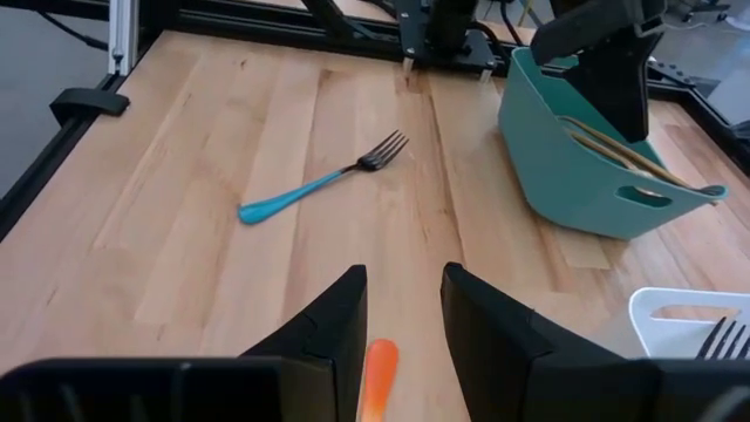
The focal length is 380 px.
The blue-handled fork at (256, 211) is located 22.2 cm from the end effector's fingertips.
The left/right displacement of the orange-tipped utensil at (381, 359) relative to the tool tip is 0.5 cm left.
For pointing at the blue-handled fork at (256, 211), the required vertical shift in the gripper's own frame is down.
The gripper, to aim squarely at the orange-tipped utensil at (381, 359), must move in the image down.
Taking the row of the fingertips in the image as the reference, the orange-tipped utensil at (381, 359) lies below it.
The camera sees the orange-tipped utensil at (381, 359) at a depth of 24.5 cm.
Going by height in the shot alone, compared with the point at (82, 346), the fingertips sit higher.
